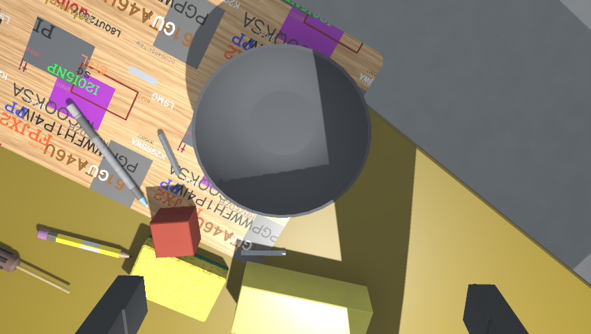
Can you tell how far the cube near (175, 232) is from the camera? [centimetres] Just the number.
46.6

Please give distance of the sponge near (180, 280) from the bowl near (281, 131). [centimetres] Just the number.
19.2

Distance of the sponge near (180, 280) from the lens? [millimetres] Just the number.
500

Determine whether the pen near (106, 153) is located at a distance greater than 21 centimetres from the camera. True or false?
True.

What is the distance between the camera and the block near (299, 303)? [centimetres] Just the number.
47.9

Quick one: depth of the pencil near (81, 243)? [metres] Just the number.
0.504

